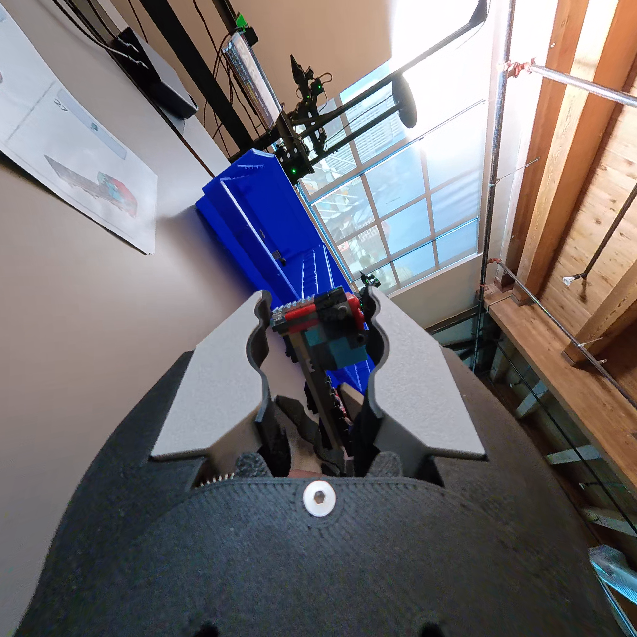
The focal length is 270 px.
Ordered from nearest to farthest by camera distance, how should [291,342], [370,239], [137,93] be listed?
[291,342] → [137,93] → [370,239]

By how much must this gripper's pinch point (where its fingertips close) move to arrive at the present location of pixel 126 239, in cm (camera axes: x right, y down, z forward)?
(-15.4, -4.7, 6.1)

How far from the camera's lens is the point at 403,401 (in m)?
0.074

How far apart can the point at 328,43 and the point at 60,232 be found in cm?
270.5

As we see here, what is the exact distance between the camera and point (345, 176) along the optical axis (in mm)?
2931

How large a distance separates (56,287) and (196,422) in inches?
5.92

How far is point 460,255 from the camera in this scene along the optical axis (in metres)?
4.432

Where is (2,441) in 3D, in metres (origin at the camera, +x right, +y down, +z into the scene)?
(-0.127, 0.049, 0.107)

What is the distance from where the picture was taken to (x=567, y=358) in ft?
13.401

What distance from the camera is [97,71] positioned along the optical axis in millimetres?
285

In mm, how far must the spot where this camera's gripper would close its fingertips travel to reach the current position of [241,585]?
126

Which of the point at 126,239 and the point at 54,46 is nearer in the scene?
the point at 126,239

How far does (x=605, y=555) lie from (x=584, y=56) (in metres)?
6.979

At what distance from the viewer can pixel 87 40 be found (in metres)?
0.294

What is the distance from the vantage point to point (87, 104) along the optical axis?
246 millimetres

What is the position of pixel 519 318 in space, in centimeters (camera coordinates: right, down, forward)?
(349.2, 0.3, 465.3)

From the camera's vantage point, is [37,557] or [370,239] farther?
[370,239]

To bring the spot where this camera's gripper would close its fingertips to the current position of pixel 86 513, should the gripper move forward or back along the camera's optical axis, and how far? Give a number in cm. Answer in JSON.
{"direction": "back", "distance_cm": 10.0}

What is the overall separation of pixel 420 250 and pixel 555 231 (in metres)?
1.613

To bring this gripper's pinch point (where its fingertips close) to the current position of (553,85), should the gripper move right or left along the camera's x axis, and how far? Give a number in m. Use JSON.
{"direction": "right", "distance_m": 2.152}

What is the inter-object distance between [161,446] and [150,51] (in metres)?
0.556

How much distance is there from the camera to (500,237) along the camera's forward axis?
409.4 cm

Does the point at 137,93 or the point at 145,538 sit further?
the point at 137,93

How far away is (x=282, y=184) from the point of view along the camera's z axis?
0.571 meters

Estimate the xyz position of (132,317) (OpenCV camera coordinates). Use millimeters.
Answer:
(-131, -1, 189)

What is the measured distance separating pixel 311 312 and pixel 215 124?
264.3cm

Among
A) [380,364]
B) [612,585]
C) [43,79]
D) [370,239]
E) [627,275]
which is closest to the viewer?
[380,364]
